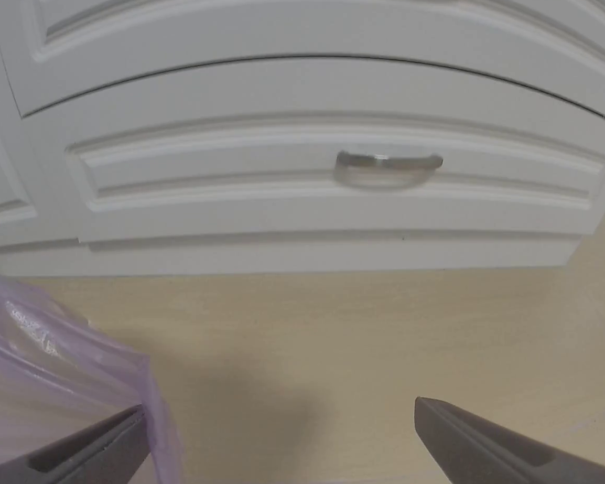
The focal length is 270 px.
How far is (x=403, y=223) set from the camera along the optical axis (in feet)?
1.048

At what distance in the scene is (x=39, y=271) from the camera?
35.3 centimetres

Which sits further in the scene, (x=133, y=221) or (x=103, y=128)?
(x=133, y=221)

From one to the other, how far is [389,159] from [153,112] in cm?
23.4

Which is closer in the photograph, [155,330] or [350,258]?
[155,330]

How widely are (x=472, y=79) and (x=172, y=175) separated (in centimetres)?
31.3

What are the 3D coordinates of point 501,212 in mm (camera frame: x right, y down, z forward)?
(256, -43, 310)

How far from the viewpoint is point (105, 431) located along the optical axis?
2.06 inches

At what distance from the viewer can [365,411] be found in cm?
22.6

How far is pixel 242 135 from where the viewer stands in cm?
25.0

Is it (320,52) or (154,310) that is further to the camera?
(154,310)

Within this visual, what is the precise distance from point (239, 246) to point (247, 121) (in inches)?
6.14

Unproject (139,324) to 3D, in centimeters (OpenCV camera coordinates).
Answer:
(-20.9, 10.3, 30.2)

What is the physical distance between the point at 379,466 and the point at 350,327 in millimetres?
152

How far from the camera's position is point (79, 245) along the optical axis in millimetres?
324

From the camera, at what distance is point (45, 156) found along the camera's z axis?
0.233 metres

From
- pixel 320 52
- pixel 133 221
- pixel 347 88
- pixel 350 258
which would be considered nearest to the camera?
pixel 320 52

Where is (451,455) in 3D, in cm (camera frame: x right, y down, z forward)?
(4.8, 6.5, 6.4)

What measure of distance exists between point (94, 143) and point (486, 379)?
49.7cm

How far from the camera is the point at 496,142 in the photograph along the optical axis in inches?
10.08

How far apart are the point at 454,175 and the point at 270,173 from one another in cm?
20.1

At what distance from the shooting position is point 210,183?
11.08 inches

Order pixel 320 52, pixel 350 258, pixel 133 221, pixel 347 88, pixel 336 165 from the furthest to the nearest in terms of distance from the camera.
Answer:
1. pixel 350 258
2. pixel 133 221
3. pixel 336 165
4. pixel 347 88
5. pixel 320 52
